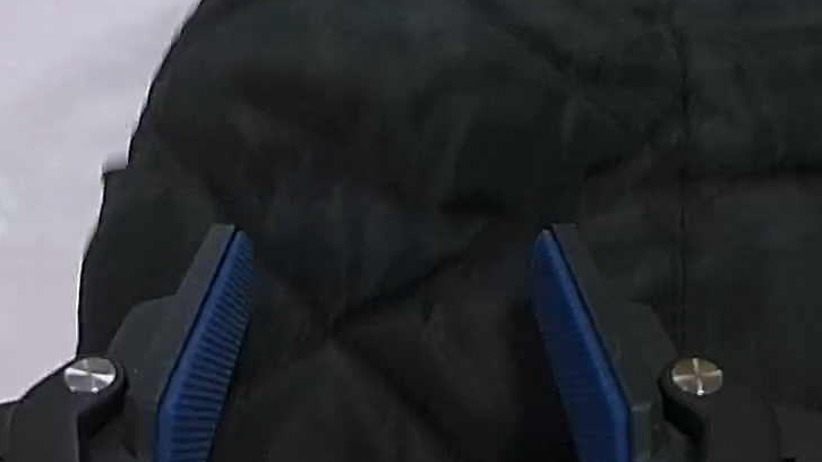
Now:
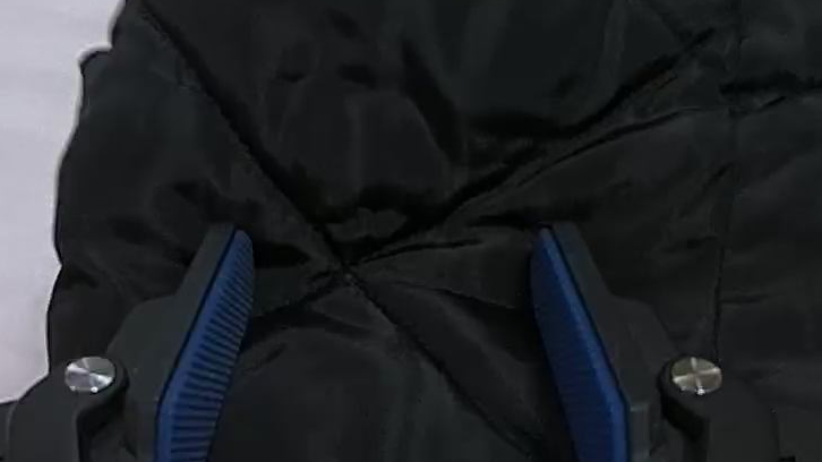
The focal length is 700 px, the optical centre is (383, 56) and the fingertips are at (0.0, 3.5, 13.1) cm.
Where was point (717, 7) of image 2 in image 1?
[666, 109]
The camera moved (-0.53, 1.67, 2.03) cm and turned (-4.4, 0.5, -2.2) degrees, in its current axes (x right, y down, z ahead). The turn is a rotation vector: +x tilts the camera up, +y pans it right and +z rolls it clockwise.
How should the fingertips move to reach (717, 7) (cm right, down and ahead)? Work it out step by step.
In image 1: (666, 109)
Lens distortion: too large to triangulate
Estimated depth ≈ 13.8 cm
Right of the camera ≈ 7.2 cm
Down from the camera ≈ -1.0 cm
Offset = (right, down, depth) - fingertips = (7.2, -1.0, 13.8) - (0.0, 3.5, 13.1) = (7.2, -4.5, 0.7) cm
Would closing now pinch that exact spot? no
